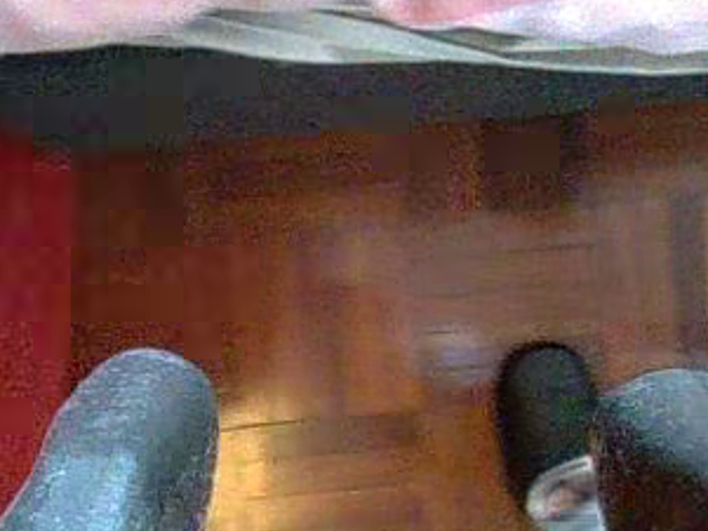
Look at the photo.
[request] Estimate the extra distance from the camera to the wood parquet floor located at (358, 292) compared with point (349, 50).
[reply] Roughly 30.3 cm.
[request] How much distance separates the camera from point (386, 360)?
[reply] Somewhere near 67.5 cm.
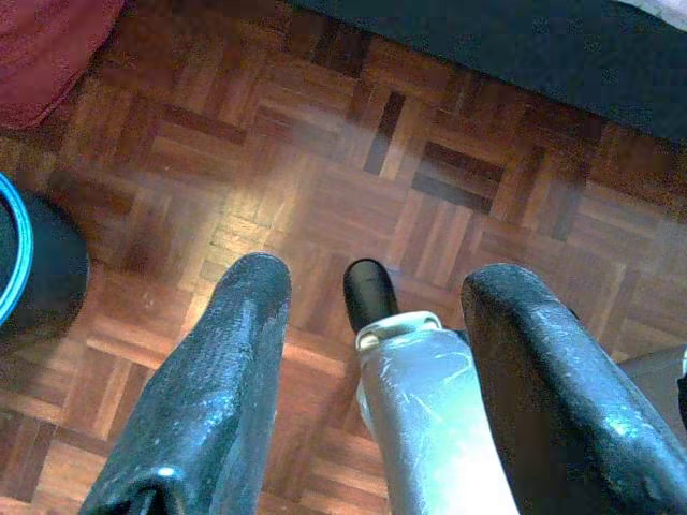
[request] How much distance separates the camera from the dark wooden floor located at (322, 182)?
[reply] Somewhere near 66.8 cm.
